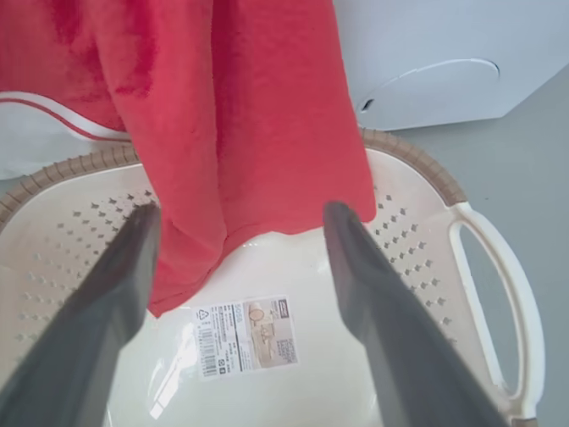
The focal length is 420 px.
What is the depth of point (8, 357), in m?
0.251
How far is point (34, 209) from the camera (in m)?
0.264
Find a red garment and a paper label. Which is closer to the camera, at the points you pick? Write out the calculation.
Red garment: at (135, 8), depth: about 16.3 cm
Paper label: at (244, 329), depth: about 35.9 cm
Compare the depths: 16.3 < 35.9
Answer: red garment
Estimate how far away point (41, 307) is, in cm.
29.1
